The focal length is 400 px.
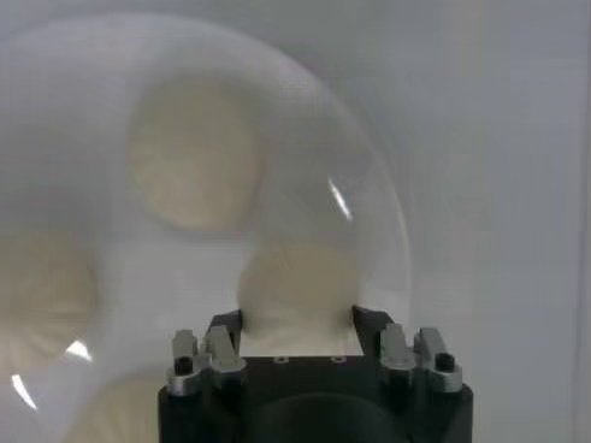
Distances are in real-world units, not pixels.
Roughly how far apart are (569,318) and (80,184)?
397 mm

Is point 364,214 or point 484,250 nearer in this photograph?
point 364,214

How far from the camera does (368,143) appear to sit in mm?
290

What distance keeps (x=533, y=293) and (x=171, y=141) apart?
31.4cm

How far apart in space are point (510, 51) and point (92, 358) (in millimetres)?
379

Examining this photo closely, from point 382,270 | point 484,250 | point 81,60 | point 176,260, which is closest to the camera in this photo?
point 81,60

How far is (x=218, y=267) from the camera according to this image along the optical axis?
257mm

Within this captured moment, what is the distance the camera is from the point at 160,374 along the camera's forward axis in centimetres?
26.3

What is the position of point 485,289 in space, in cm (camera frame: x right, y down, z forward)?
(15.4, 5.5, 32.7)

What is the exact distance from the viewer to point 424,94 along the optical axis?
0.30m

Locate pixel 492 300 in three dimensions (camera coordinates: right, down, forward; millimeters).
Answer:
(161, 65, 330)

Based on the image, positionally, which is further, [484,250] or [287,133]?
[484,250]

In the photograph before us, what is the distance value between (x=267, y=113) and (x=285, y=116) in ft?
0.04

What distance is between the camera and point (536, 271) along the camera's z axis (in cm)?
34.1

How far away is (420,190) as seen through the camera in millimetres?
305

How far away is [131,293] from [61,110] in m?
0.11

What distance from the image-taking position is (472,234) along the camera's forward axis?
0.32m

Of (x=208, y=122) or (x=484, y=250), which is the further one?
(x=484, y=250)

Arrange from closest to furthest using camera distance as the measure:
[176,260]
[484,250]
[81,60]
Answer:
[81,60]
[176,260]
[484,250]

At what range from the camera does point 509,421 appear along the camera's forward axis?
0.34 metres

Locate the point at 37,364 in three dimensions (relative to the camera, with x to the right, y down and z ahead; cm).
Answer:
(-15.2, 8.4, 22.8)

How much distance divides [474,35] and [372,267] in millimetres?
199

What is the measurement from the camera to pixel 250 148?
0.25 meters
